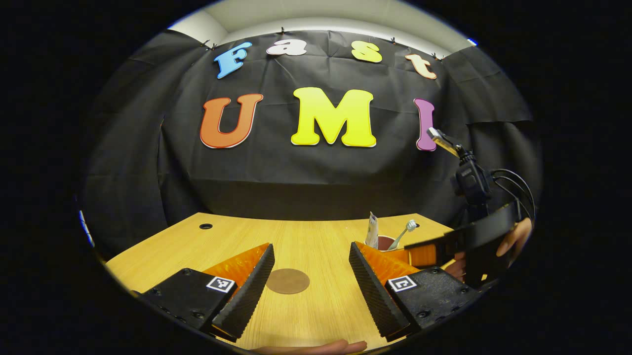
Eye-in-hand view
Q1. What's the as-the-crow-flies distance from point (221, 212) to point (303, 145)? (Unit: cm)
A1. 46.8 centimeters

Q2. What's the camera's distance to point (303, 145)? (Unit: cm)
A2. 58.5 centimeters

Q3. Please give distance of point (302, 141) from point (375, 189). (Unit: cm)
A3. 36.6 centimeters

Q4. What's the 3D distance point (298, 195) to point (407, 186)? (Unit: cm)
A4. 48.6 centimeters

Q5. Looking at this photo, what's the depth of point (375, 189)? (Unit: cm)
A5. 62.2 centimeters

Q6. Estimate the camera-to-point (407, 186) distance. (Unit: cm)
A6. 63.0 centimeters

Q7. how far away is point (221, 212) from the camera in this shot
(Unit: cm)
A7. 57.8 centimeters

